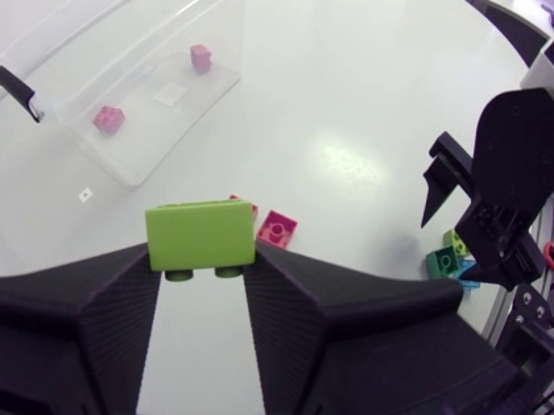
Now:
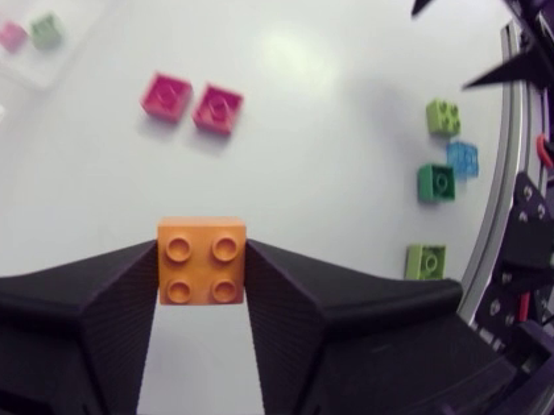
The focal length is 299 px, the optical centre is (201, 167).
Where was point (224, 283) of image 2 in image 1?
moved
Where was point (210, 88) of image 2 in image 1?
[272, 213]
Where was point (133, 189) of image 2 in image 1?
[199, 282]
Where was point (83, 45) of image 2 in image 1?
[169, 154]
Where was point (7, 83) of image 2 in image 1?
[96, 169]
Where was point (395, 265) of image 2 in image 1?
hidden
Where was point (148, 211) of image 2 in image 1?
[208, 301]
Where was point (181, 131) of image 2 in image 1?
hidden
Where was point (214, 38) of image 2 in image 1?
[278, 168]
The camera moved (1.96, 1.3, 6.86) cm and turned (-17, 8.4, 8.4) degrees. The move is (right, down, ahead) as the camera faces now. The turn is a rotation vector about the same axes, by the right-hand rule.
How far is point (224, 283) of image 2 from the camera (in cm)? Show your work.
Match in image 1: it moved, so can't triangulate
Depth by eye ≈ 9.9 cm
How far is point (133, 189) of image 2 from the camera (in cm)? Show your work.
Match in image 1: (199, 282)
Lens distortion: too large to triangulate
Depth by eye ≈ 23.8 cm
